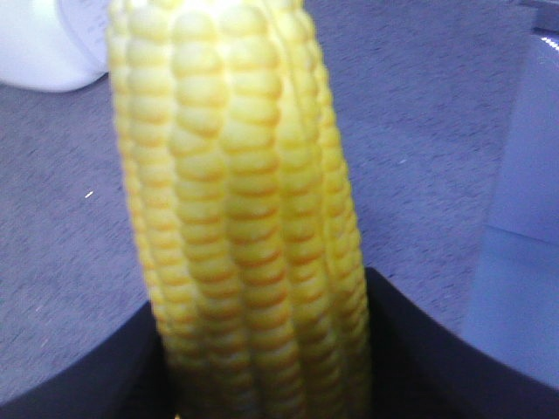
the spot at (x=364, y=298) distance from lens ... 4 in
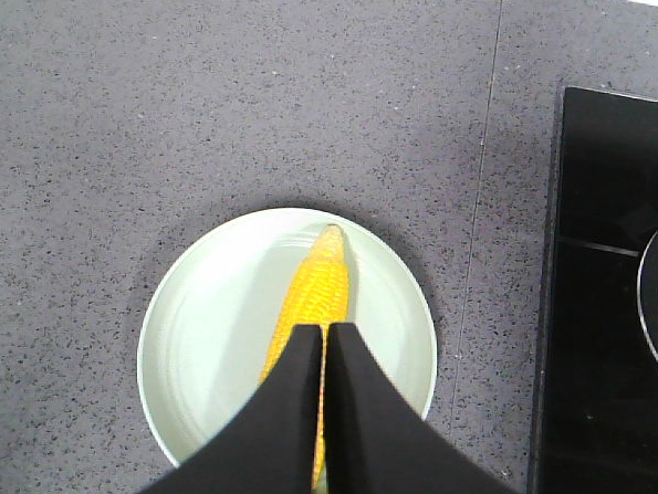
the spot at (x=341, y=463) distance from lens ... 3 in
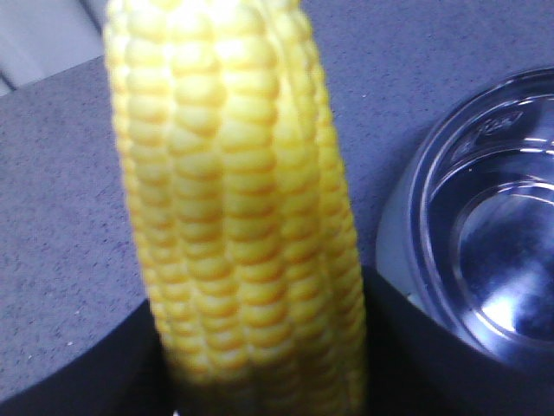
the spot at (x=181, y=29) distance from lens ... 3 in
